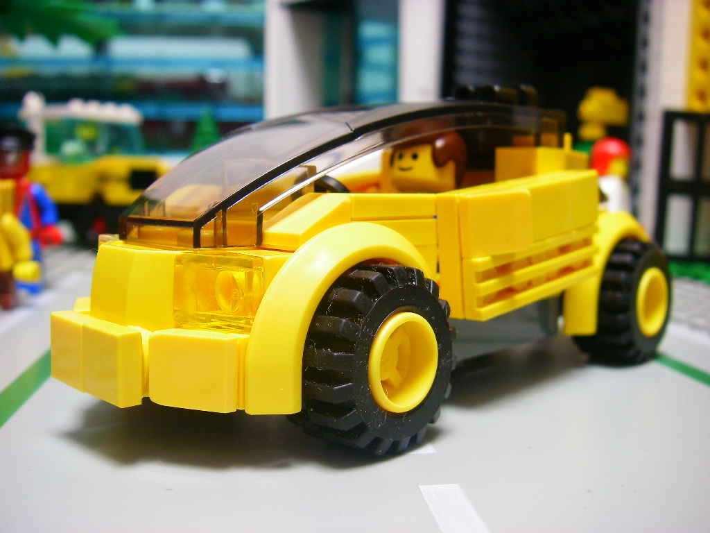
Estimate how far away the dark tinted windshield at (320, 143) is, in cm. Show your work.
Edge pixels: (121, 237), (522, 105)
True size ≈ 6.2 cm
Size in the image = √((522 - 121)² + (237 - 105)²) = 422 px
Focal length ≈ 780 px
Distance from the camera = focal length × true size / size in the image = 780 × 6.2 / 422 = 11.5 cm
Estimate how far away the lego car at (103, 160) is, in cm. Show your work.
Edge pixels: (22, 100), (117, 225)
True size ≈ 7.5 cm
Size in the image = √((117 - 22)² + (225 - 100)²) = 157 px
Distance from the camera = focal length × true size / size in the image = 780 × 7.5 / 157 = 37.3 cm
